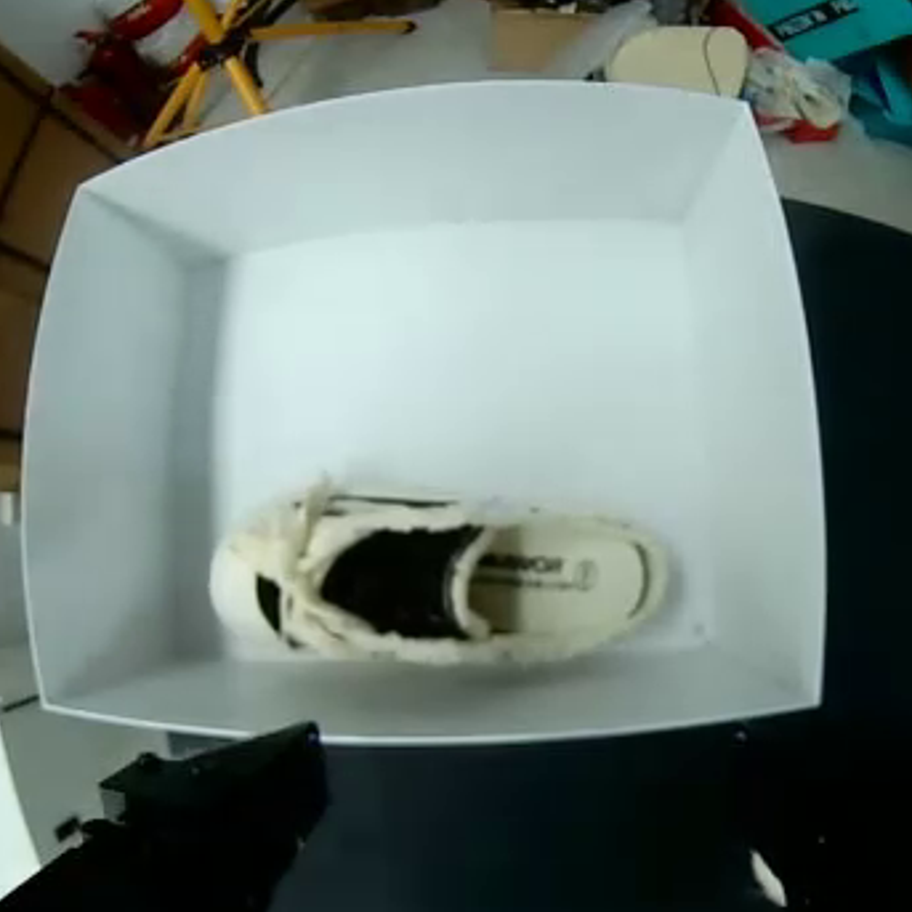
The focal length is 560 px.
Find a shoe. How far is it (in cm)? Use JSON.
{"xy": [344, 575], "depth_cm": 28.2}
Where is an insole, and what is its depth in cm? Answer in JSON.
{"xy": [551, 578], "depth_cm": 31.3}
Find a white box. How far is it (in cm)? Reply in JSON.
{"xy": [517, 291], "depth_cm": 33.9}
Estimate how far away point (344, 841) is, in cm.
34.4
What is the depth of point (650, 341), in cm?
34.2
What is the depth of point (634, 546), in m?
0.306
